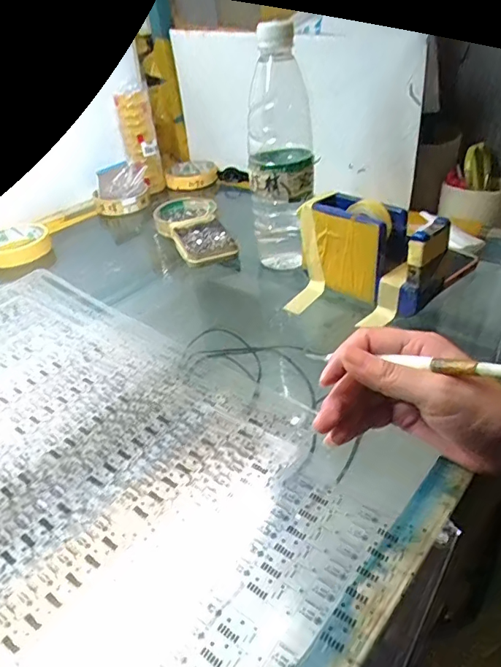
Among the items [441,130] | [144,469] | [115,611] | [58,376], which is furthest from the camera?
[441,130]

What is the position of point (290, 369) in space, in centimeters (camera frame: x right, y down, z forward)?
(5.4, 4.9, 66.6)

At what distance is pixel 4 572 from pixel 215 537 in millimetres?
119

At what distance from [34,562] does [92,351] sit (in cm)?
20.3

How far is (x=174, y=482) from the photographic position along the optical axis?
316mm

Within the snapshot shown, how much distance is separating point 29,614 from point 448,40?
27.93 inches

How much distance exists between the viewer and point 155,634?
9.49 inches

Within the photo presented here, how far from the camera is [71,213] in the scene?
73.9cm

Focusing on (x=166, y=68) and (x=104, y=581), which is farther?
(x=166, y=68)

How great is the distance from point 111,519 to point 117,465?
4.3 centimetres

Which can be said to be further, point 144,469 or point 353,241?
point 353,241

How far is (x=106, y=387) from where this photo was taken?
401 mm

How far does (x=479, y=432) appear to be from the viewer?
27.1cm

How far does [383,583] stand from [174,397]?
199 millimetres

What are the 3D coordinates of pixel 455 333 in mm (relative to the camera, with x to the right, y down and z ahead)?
(316, 1, 760)

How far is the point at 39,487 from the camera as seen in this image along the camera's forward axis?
1.060 ft

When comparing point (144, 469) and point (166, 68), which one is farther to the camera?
point (166, 68)

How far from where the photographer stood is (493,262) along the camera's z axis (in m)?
0.605

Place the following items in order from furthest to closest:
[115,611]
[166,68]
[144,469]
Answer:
[166,68] → [144,469] → [115,611]

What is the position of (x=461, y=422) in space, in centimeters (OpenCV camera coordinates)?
(11.5, 4.9, 26.9)

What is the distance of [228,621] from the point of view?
243 mm

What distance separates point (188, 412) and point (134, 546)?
108 millimetres

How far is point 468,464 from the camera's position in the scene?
297mm
